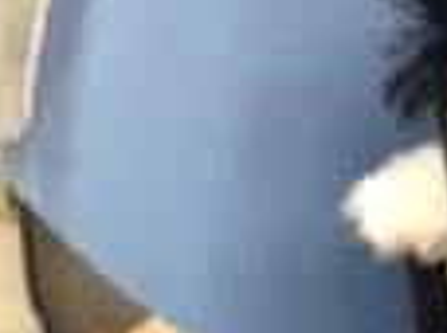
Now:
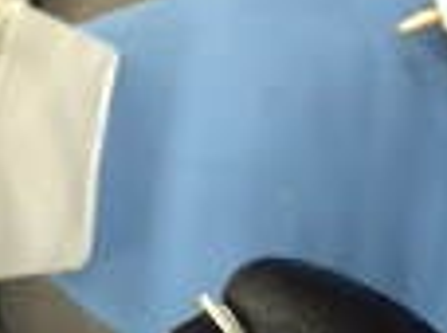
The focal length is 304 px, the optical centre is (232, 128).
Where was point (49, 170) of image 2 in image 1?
out of view
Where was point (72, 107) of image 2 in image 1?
out of view
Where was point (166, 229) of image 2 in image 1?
[109, 18]
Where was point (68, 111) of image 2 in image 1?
out of view
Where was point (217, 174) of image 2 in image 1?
out of view
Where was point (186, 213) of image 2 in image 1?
out of view
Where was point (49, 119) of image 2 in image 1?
out of view
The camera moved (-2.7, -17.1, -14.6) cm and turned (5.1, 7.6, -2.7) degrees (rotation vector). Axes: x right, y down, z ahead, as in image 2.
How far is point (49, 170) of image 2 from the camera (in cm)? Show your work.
Match in image 1: out of view, so can't triangulate
Estimated depth ~ 34.7 cm
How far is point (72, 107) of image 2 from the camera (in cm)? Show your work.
Match in image 1: out of view, so can't triangulate
Estimated depth ~ 37.4 cm
